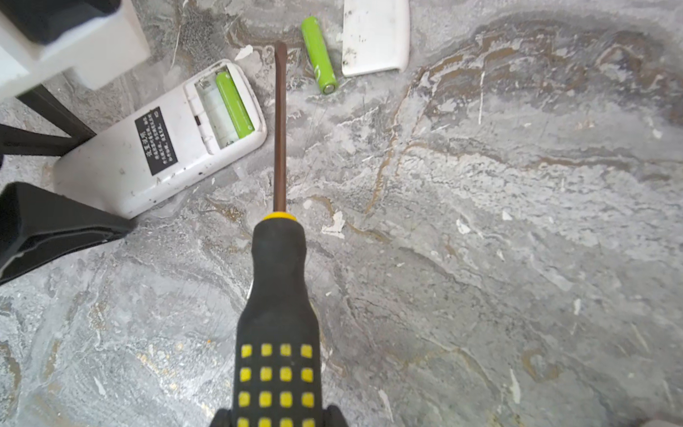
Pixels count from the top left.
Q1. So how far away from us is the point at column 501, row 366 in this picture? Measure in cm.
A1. About 15.9 cm

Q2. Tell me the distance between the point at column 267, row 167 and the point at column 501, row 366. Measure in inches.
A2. About 5.7 in

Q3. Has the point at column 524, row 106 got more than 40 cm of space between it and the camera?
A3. No

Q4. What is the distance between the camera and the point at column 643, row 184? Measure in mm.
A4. About 175 mm

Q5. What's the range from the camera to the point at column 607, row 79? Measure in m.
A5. About 0.188 m

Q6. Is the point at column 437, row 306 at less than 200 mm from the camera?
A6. Yes

